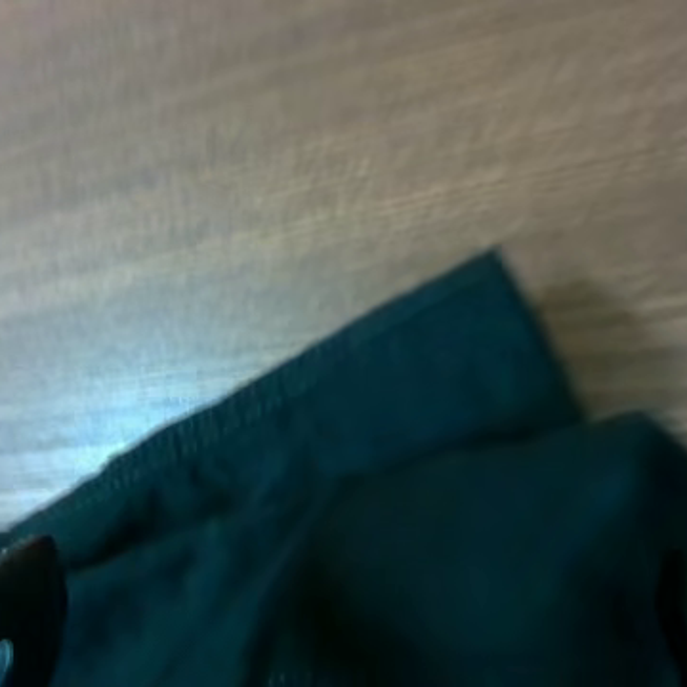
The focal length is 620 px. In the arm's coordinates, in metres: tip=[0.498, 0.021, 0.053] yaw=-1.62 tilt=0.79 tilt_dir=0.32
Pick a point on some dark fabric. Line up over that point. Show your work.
Dark fabric: at (386, 525)
Going straight down, the gripper lands at: (460, 556)
Gap right in the image: about -0.017 m
Gap up in the image: about 0.007 m
Image right, in the arm's axes = (cos(yaw), sin(yaw)) = (cos(-1.62), sin(-1.62)) = (-0.049, -0.999)
Image up, in the arm's axes = (-sin(yaw), cos(yaw)) = (0.999, -0.049)
Move = gap right * image right + gap up * image up = -0.017 * (-0.049, -0.999) + 0.007 * (0.999, -0.049) = (0.008, 0.017) m
New position = tip + move = (0.498, 0.021) + (0.008, 0.017) = (0.506, 0.038) m
Distance to move = sqrt(0.008^2 + 0.017^2) = 0.019 m
Lined up to begin with (within 0.02 m)? 0.019 < 0.02, so yes
